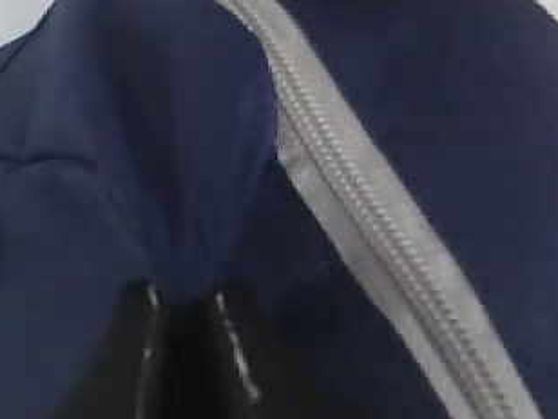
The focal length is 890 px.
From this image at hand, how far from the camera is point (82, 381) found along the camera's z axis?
0.300 feet

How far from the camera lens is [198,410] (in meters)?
0.104

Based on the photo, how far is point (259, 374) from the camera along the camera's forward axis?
0.095 m

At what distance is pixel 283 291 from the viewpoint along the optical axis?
12.5 cm

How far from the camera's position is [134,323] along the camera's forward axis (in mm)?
104

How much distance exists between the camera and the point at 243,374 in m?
0.095

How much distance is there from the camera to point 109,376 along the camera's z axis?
0.302 ft

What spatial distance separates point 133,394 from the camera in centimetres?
8.9
